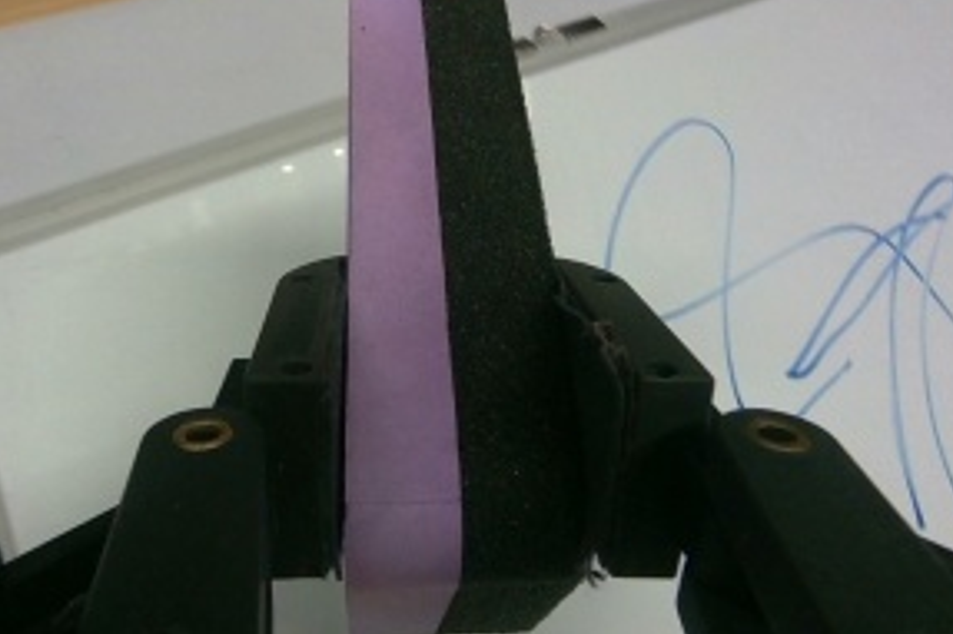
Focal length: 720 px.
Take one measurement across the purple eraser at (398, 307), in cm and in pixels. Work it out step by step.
Actual span ≈ 1.2 cm
Edges: (350, 307), (446, 307)
Apparent span = 446 - 350 = 96 px
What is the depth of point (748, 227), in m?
0.223
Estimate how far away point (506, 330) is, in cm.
8.7
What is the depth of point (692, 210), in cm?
22.6
